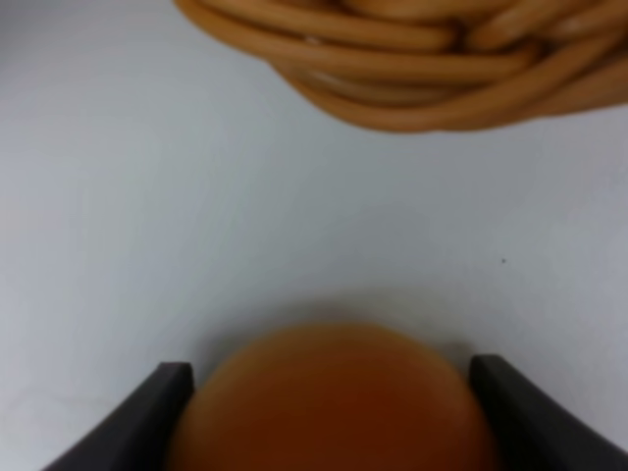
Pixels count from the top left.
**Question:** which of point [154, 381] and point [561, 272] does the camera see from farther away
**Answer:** Of point [154, 381] and point [561, 272], the one sitting further away is point [561, 272].

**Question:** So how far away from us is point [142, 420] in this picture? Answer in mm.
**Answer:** The distance between the lens and point [142, 420] is 108 millimetres.

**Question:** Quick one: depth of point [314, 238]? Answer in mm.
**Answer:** The camera sees point [314, 238] at a depth of 145 millimetres.

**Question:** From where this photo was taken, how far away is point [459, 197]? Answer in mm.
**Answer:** Along the camera's viewing axis, point [459, 197] is 144 millimetres out.

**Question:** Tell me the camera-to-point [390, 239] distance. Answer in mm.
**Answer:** From the viewpoint of this photo, point [390, 239] is 144 millimetres away.

